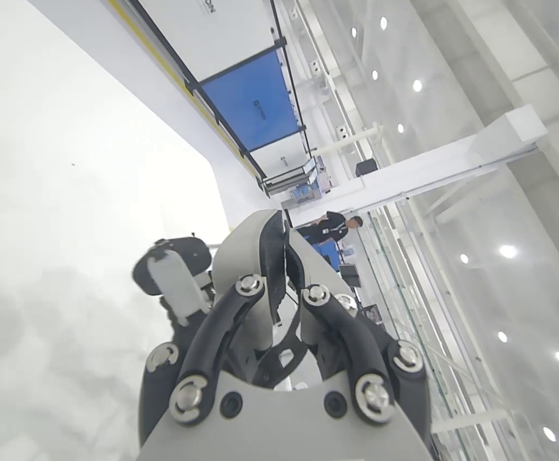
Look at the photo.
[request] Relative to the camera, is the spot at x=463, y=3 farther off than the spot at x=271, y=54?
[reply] Yes
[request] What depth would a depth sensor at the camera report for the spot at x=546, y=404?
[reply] Looks like 3.16 metres.
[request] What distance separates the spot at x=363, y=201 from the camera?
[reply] Looks like 3.13 metres.
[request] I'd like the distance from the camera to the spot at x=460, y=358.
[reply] It's about 4.36 metres away.
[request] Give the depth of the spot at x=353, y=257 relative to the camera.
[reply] Approximately 4.86 metres.
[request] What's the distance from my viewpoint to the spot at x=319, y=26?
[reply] 4.40 metres, roughly.
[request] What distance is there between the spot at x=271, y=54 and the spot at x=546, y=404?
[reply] Roughly 5.10 metres in a straight line.
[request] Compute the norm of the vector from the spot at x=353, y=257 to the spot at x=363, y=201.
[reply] Just about 1.99 metres.
